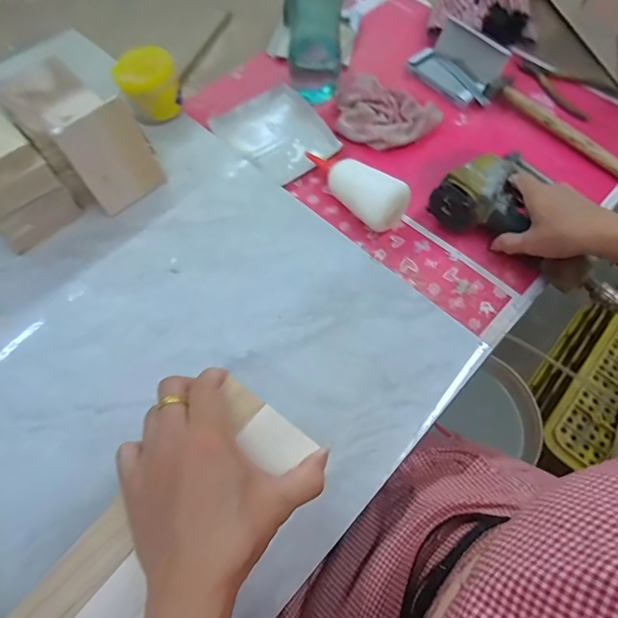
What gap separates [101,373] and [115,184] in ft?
0.747

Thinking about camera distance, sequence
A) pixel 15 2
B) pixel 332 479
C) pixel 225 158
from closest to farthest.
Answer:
pixel 332 479 < pixel 225 158 < pixel 15 2

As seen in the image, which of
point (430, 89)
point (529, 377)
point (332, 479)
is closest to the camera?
point (332, 479)

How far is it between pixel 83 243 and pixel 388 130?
17.10 inches

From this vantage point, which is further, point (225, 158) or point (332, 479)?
point (225, 158)

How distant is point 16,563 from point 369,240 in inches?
18.72

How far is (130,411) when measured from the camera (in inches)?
17.40

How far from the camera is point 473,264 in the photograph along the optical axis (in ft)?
1.763

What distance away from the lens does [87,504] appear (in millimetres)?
402

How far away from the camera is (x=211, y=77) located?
0.704 m

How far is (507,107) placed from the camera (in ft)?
2.161

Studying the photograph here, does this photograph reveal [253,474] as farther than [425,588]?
No

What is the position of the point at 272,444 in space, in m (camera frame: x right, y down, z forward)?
(-0.025, 0.093, 0.304)

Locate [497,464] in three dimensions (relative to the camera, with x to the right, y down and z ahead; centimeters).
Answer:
(20.1, 16.5, 46.8)

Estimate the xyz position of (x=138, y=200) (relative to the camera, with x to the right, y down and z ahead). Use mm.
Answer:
(-213, -135, 550)

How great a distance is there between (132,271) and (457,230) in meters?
0.396

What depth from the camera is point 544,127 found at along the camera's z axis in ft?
2.112

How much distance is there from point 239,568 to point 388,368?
0.268 m

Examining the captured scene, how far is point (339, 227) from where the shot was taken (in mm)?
571

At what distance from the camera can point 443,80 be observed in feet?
2.266

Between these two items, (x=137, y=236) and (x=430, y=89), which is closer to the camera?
(x=137, y=236)

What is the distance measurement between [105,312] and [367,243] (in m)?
0.316

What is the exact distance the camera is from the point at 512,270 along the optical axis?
52.9cm
